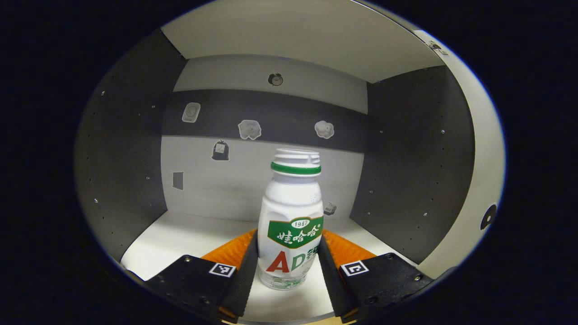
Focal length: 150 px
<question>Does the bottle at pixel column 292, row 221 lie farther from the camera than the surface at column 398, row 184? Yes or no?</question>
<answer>no</answer>
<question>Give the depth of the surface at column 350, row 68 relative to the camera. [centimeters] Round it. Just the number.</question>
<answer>25</answer>
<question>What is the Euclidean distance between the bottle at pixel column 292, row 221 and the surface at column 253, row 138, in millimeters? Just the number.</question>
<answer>229</answer>
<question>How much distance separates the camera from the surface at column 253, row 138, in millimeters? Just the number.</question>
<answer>280</answer>
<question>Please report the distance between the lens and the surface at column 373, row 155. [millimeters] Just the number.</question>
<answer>301</answer>
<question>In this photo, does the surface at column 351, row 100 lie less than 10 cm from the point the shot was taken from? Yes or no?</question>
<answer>no</answer>
